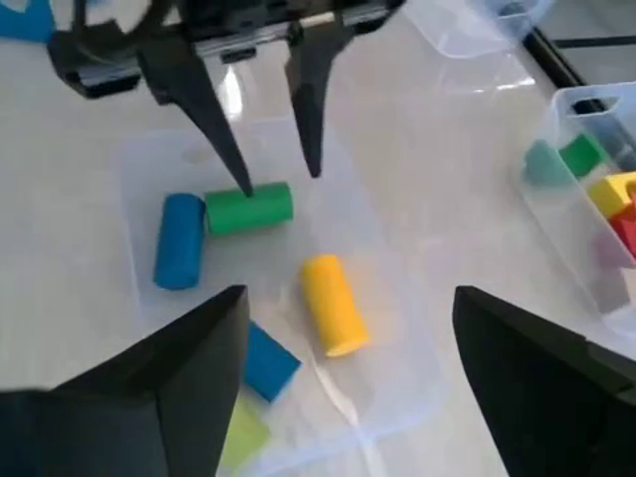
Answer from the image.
- What 3D move in camera directions (left/right, up/down, forward/back) takes the yellow cylinder located at <331, 302> to the position of the blue block located at <269, 361>? (in mm) Roughly is fine. Count right and up and forward as positive.
= -37, -30, -27
- quick one: does the blue cylinder located at <179, 239> move right or left to get to the yellow cylinder located at <331, 302>?
= right
- Does the green cylinder located at <248, 208> lie to the right of the gripper in the frame? (Y/N)
= N
- is the blue block located at <269, 361> down or up from the blue cylinder located at <179, 239> in the frame
= down
- relative to the blue block located at <269, 361>, is the green cylinder located at <248, 208> down or up in the photo
= up
